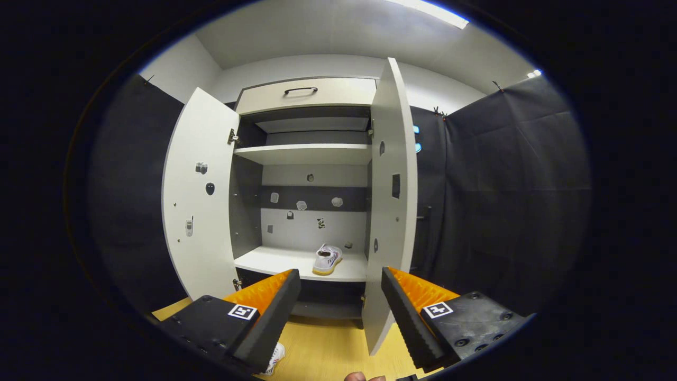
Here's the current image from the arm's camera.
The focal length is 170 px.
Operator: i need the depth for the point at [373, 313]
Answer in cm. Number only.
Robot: 31.5
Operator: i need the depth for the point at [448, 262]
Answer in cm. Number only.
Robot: 92.0
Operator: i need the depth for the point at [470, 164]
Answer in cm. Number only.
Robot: 85.7
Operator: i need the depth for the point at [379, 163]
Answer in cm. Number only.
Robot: 39.8
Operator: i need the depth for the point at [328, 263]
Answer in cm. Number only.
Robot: 51.0
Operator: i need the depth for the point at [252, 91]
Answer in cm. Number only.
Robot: 47.4
